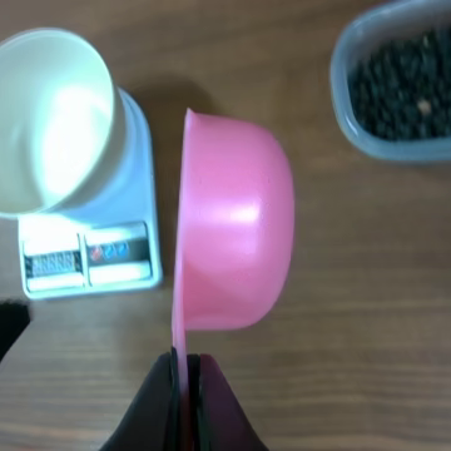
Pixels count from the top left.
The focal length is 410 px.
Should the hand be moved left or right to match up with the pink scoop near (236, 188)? right
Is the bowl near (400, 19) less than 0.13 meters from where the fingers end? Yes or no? No
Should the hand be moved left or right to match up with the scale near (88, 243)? left
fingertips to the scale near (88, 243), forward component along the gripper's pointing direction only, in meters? 0.283
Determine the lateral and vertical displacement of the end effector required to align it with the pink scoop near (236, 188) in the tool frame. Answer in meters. right 0.012 and up 0.039
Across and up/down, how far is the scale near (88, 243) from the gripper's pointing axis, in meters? left 0.098 and down 0.112
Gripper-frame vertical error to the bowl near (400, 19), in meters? up 0.086
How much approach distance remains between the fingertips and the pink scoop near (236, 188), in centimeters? 2.0
